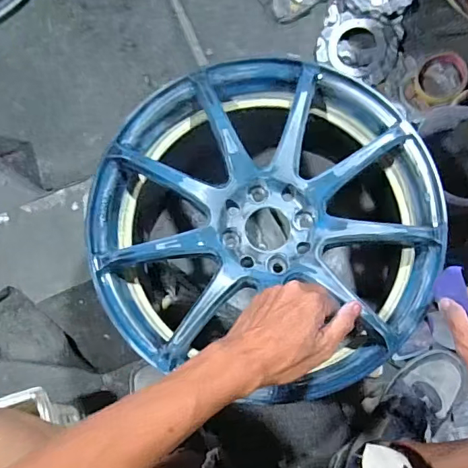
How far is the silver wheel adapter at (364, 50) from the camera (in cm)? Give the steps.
Endpoints: (321, 31), (398, 59)
Physical size ≈ 14.4 cm
Size in pixels = √((398 - 321)² + (59 - 31)²) = 82 px
Focal length ≈ 460 px
Distance from the camera = focal length · physical size / size in pixels = 460 · 14.4 / 82 = 80.8 cm
